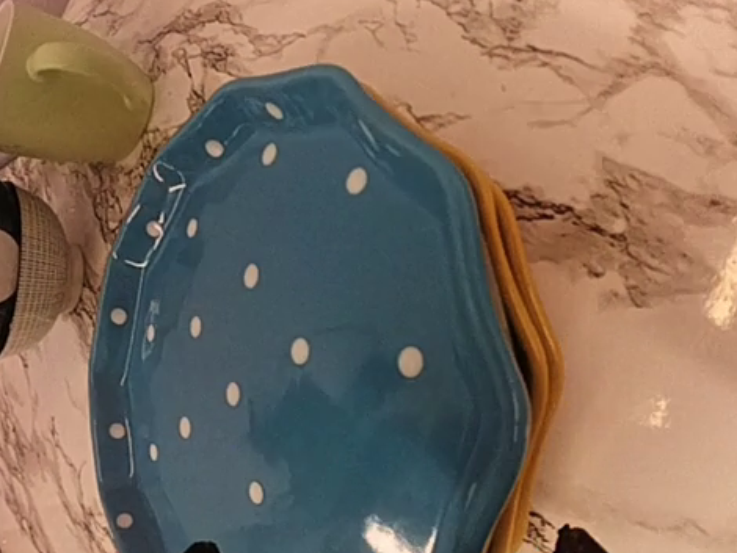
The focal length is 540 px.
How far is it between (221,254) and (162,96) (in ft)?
0.52

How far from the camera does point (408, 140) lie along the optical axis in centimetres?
11.8

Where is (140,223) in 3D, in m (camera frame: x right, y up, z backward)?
(-0.094, 0.022, -0.210)

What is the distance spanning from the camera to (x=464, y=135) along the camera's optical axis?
18.1 centimetres

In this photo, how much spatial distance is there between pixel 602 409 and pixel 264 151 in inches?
5.24

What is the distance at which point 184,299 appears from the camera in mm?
197

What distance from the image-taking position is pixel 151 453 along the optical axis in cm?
20.1

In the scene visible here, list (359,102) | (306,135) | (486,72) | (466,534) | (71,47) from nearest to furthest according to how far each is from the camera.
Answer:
(466,534) < (359,102) < (306,135) < (486,72) < (71,47)

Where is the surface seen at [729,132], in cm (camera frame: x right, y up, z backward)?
(10.7, 4.4, -13.2)

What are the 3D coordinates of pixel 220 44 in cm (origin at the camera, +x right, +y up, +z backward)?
(-7.9, 12.4, -26.5)

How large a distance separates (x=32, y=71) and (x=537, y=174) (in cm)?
22.9

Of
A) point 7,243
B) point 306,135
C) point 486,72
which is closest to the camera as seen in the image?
point 306,135

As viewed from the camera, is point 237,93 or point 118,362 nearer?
point 237,93

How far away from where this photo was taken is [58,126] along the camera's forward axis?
245 mm

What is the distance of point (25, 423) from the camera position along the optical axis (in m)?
0.36

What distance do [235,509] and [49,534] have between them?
0.29 meters

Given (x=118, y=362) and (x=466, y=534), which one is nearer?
(x=466, y=534)

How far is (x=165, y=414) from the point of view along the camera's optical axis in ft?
0.65

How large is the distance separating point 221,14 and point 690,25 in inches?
9.16

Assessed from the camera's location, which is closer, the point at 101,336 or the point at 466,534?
the point at 466,534

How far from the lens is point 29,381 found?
0.36 m

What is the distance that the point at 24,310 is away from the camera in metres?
0.26

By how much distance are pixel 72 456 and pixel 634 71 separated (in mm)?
376
